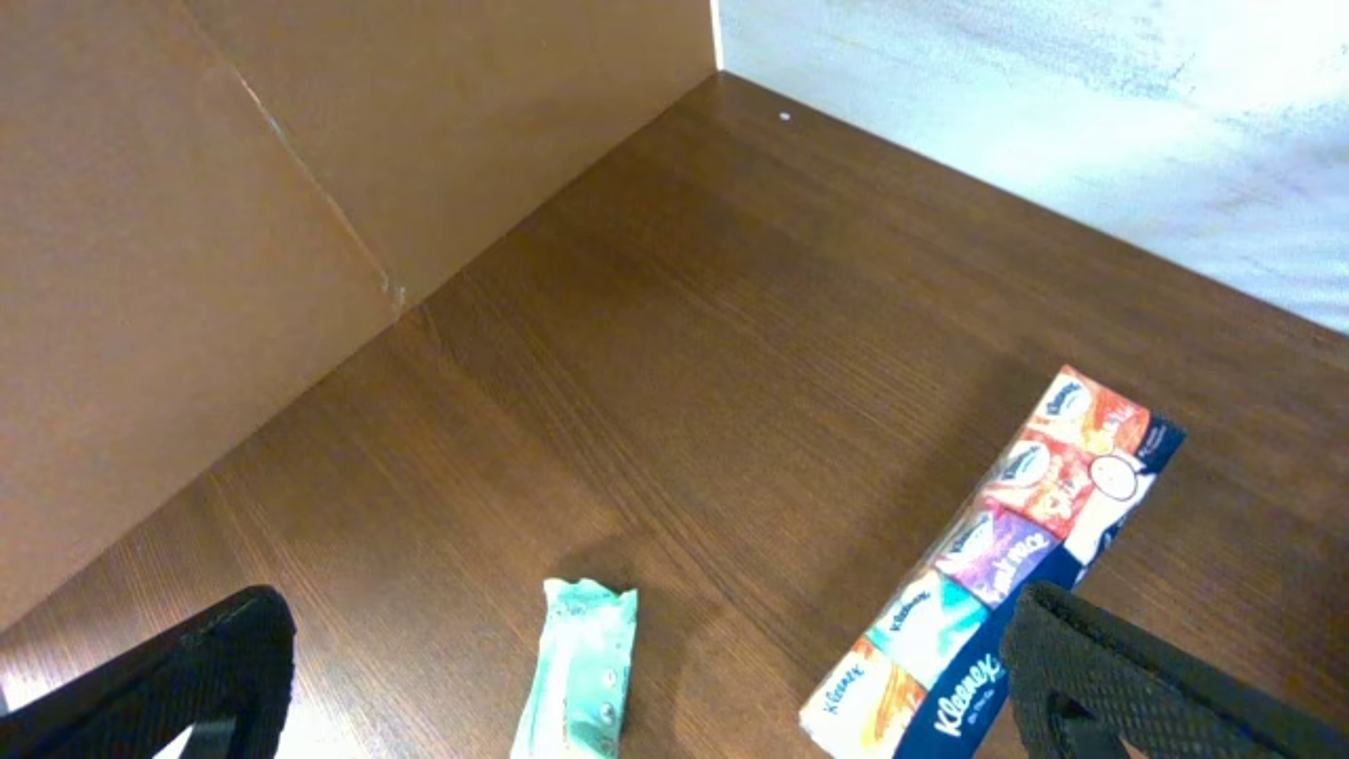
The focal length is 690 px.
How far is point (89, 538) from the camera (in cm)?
51.7
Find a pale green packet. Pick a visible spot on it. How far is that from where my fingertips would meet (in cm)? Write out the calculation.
Where the fingertips would meet: pixel (669, 623), depth: about 9.5 cm
Pale green packet: pixel (578, 694), depth: about 38.2 cm
Ahead = object depth - fingertip depth = 38.2 - 9.5 = 28.7 cm
Right of the fingertips: about -5.4 cm
Down from the fingertips: about 14.2 cm
Total distance = sqrt(ahead^2 + right^2 + down^2) = sqrt(28.7^2 + (-5.4)^2 + 14.2^2) = 32.5 cm
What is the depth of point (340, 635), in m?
0.463
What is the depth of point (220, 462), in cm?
55.9
